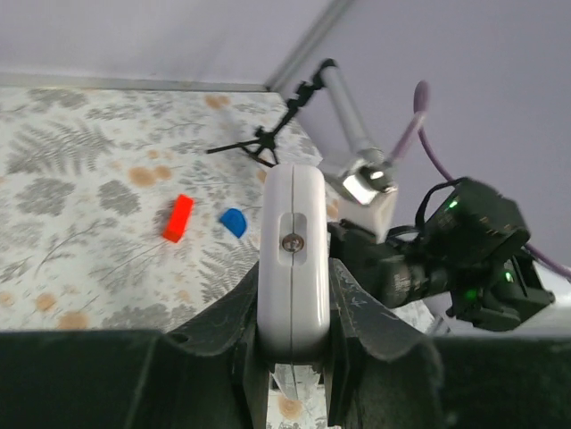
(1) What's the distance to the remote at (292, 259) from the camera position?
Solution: 3.8 in
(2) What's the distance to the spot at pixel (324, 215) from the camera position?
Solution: 4.0 in
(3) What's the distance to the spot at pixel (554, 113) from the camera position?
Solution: 27.3 in
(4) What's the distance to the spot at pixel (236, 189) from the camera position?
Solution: 29.1 in
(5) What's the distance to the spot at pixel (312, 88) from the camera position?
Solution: 26.3 in
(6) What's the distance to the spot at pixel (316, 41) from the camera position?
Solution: 37.4 in
